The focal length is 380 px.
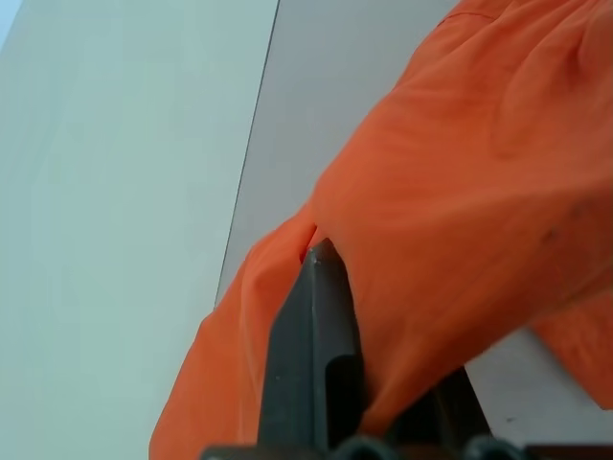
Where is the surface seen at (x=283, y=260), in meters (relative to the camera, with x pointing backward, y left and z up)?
(-0.107, 0.006, -0.008)

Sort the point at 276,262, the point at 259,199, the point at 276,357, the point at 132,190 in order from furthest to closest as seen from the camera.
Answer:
the point at 132,190 → the point at 259,199 → the point at 276,262 → the point at 276,357

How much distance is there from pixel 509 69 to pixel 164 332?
0.768ft

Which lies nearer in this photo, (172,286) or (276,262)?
(276,262)

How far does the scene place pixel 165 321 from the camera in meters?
0.248

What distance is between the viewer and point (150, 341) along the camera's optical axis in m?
0.250

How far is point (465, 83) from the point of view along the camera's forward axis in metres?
0.123

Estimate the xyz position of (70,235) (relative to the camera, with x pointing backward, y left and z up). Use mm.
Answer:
(-325, 204, -3)

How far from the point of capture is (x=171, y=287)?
0.255 m

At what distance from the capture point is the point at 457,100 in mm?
120

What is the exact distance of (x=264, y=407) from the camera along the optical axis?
61 millimetres

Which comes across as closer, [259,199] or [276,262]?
[276,262]

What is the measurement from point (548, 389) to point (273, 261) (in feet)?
0.458

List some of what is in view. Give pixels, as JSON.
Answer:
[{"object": "fabric", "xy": [459, 192]}]

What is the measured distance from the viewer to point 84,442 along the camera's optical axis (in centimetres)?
25.4

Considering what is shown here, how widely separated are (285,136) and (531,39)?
15.0cm

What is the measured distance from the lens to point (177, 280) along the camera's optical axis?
25.4 centimetres
